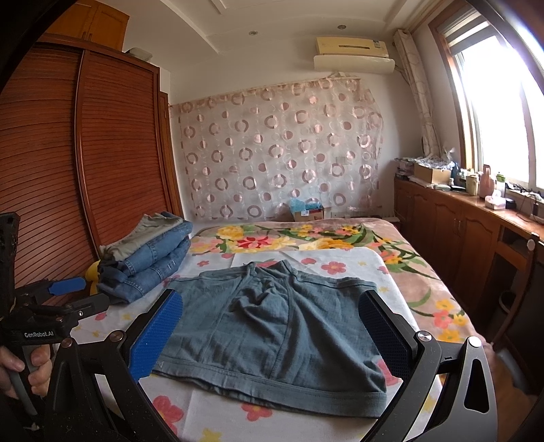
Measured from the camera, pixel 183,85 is 2.04 m away.
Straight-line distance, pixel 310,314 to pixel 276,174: 2.13 m.
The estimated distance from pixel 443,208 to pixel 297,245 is 1.18 m.
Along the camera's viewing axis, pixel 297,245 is 1.25 m out.
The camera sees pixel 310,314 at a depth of 0.30 m.
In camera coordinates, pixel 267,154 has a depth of 2.22 m.
